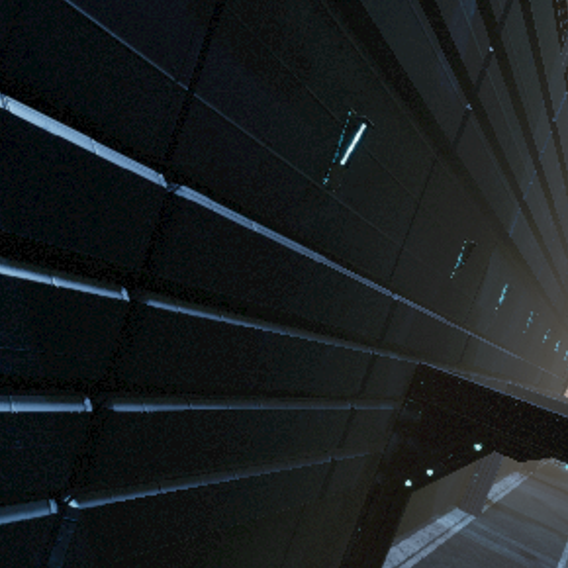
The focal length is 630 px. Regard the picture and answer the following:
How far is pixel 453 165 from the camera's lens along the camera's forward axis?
11029 millimetres

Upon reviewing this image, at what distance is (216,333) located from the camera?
6160mm

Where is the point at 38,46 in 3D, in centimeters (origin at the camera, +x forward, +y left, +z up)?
(386, 155, 148)

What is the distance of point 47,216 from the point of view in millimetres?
4010

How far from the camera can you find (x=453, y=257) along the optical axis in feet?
43.1

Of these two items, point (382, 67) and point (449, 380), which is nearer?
point (382, 67)

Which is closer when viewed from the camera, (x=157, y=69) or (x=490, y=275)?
(x=157, y=69)

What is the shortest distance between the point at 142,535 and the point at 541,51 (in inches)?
451

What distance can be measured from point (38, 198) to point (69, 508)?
2781mm

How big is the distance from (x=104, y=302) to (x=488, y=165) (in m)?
9.45

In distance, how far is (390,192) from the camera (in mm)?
9373

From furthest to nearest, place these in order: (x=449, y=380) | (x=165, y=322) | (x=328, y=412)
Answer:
(x=449, y=380)
(x=328, y=412)
(x=165, y=322)

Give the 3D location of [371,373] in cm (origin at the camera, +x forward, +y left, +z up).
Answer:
(1046, -138, -150)

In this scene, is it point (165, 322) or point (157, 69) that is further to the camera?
point (165, 322)

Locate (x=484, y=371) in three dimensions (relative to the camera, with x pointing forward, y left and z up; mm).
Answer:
(19135, -5761, -2634)

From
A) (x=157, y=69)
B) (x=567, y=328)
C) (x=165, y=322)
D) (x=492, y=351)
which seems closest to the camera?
(x=157, y=69)

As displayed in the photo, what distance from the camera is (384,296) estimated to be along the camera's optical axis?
9875mm

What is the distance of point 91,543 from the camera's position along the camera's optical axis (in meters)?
5.40

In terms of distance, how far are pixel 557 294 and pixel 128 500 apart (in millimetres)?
23760

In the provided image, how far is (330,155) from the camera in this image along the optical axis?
750 cm

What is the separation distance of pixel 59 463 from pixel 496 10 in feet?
29.5

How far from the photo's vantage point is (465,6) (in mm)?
8975

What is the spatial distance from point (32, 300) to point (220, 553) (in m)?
5.54
